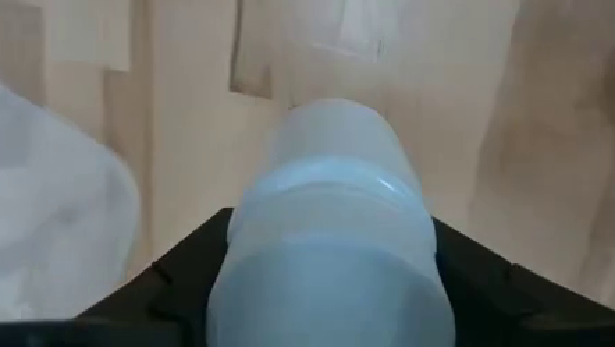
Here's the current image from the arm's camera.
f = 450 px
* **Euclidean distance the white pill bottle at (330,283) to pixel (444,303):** 1.7 cm
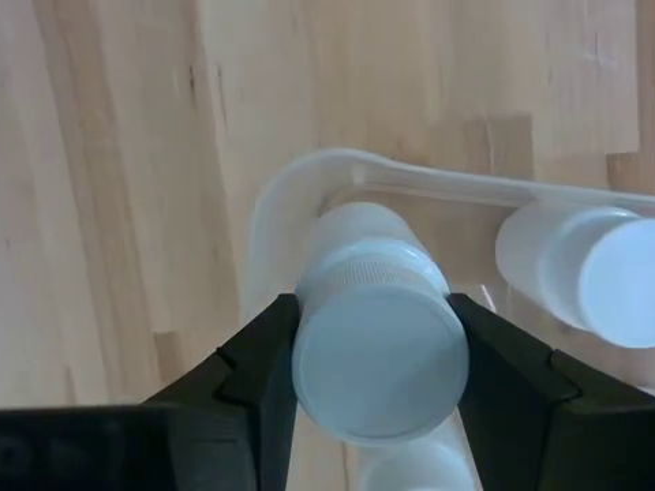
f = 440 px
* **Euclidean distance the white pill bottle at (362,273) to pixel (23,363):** 21.4 cm
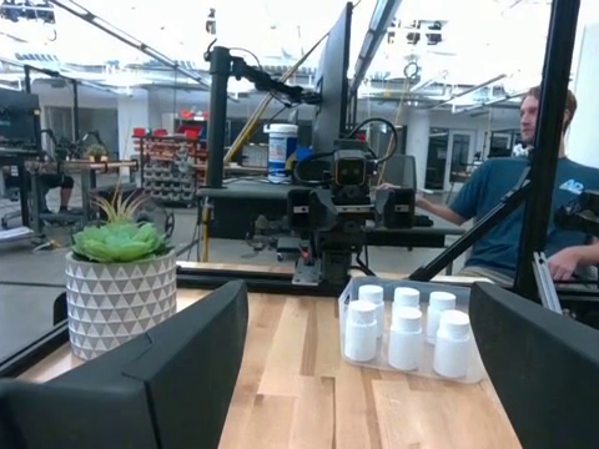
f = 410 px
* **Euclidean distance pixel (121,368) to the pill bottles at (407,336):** 49.4 cm
